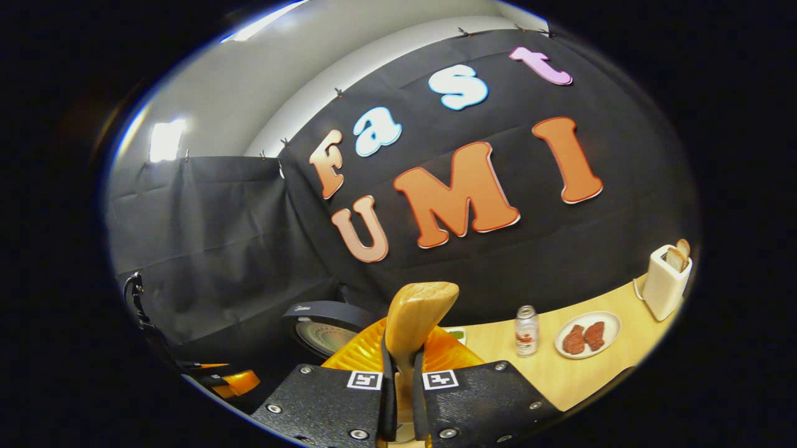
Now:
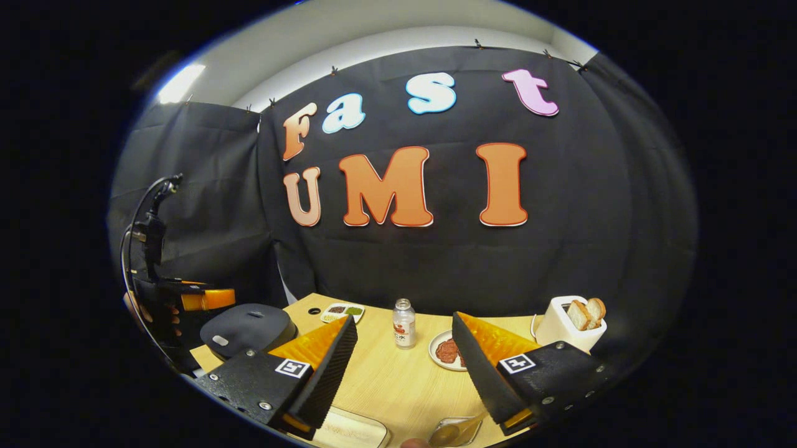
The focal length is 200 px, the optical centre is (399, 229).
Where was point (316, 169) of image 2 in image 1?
[368, 198]
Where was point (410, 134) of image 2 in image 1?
[460, 132]
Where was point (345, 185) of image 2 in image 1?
[409, 205]
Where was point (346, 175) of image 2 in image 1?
[407, 195]
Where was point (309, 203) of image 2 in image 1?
[371, 237]
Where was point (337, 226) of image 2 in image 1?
[410, 253]
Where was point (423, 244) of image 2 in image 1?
[514, 243]
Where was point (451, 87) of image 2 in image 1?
[475, 76]
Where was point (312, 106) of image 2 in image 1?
[335, 133]
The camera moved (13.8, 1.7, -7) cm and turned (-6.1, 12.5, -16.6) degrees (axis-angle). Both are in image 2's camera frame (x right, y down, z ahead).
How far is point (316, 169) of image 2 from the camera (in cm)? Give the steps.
Match in image 1: (368, 198)
Lens distortion: too large to triangulate
Estimated depth ≈ 79.3 cm
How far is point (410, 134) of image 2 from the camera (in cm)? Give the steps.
Match in image 1: (460, 132)
Lens distortion: too large to triangulate
Estimated depth ≈ 63.0 cm
